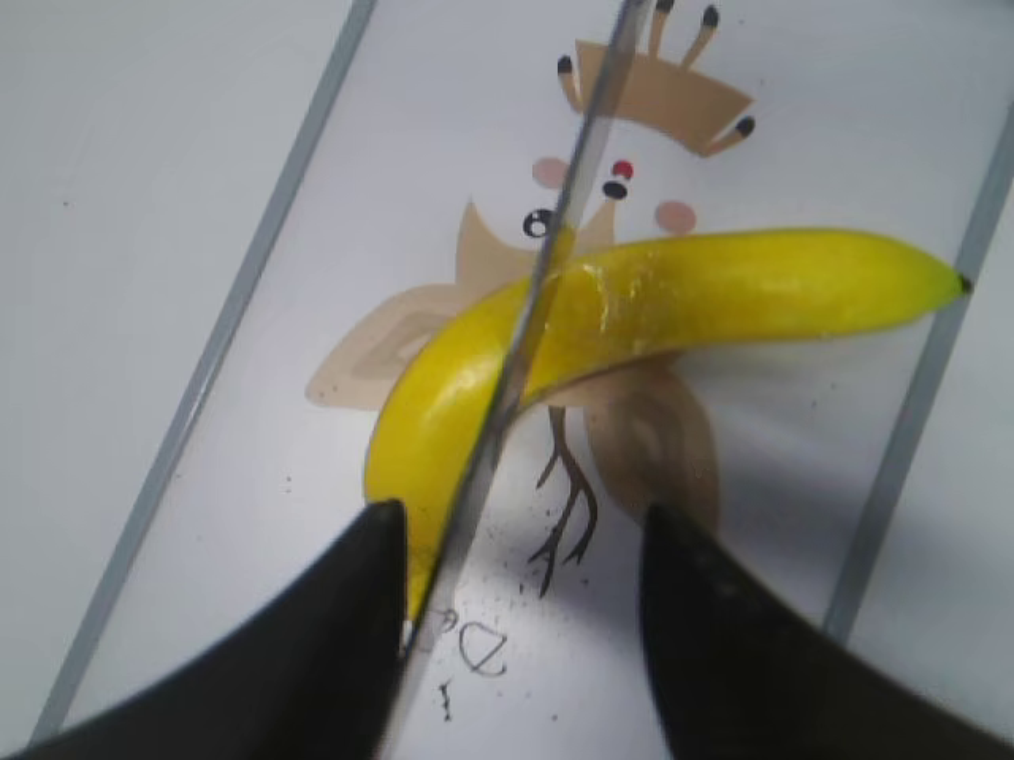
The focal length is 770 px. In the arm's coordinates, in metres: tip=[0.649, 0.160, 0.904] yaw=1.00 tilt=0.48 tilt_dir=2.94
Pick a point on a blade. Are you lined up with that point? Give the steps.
Blade: at (539, 285)
Where the gripper would land: (590, 496)
Error right in the image: about -0.014 m
Error up in the image: about 0.062 m
Image right, in the arm's axes = (cos(yaw), sin(yaw)) = (cos(1.00), sin(1.00)) = (0.540, 0.841)
Image up, in the arm's axes = (-sin(yaw), cos(yaw)) = (-0.841, 0.540)
Move = error right * image right + error up * image up = -0.014 * (0.540, 0.841) + 0.062 * (-0.841, 0.540) = (-0.060, 0.022) m
Target = tip + move = (0.649, 0.160) + (-0.060, 0.022) = (0.589, 0.182) m
Length of the move = sqrt((-0.060)^2 + 0.022^2) = 0.064 m
Lined up (within 0.02 m)? 0.064 >= 0.02, so no
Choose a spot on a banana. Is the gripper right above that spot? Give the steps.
Banana: at (715, 292)
Where the gripper would land: (590, 496)
Error right in the image: about 0.035 m
Error up in the image: about 0.058 m
Image right, in the arm's axes = (cos(yaw), sin(yaw)) = (cos(1.00), sin(1.00)) = (0.540, 0.841)
Image up, in the arm's axes = (-sin(yaw), cos(yaw)) = (-0.841, 0.540)
Move = error right * image right + error up * image up = 0.035 * (0.540, 0.841) + 0.058 * (-0.841, 0.540) = (-0.030, 0.061) m
Target = tip + move = (0.649, 0.160) + (-0.030, 0.061) = (0.619, 0.221) m
Length of the move = sqrt((-0.030)^2 + 0.061^2) = 0.068 m
Lined up (within 0.02 m)? 0.068 >= 0.02, so no
